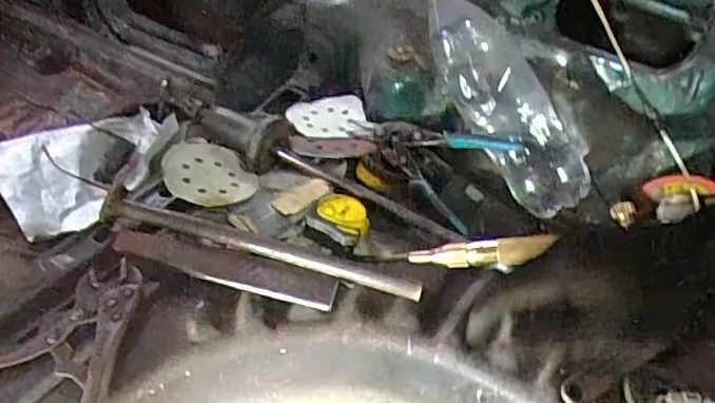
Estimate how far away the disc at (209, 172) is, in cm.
76.1
